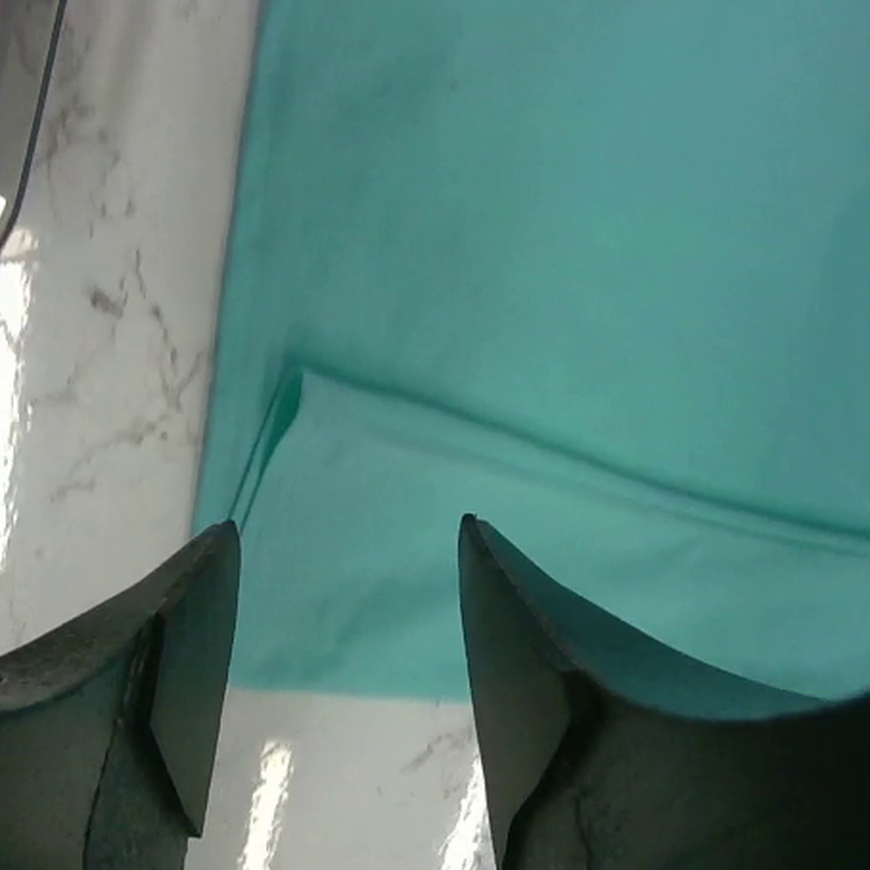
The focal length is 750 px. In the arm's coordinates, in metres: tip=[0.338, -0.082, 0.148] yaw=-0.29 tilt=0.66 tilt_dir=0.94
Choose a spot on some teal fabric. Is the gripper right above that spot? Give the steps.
Teal fabric: at (631, 228)
Spot straight below the gripper: (255, 406)
Offset right in the picture ≈ 0.149 m
Offset up in the picture ≈ 0.063 m
Picture right, in the arm's axes = (cos(yaw), sin(yaw)) = (cos(-0.29), sin(-0.29)) = (0.958, -0.286)
Picture up, in the arm's axes = (-sin(yaw), cos(yaw)) = (0.286, 0.958)
Move = offset right × picture right + offset up × picture up = 0.149 × (0.958, -0.286) + 0.063 × (0.286, 0.958) = (0.161, 0.018) m
New position = tip + move = (0.338, -0.082) + (0.161, 0.018) = (0.499, -0.064) m
Length of the move = √(0.161² + 0.018²) = 0.162 m
Lined up (within 0.02 m)? 0.162 ≥ 0.02, so no
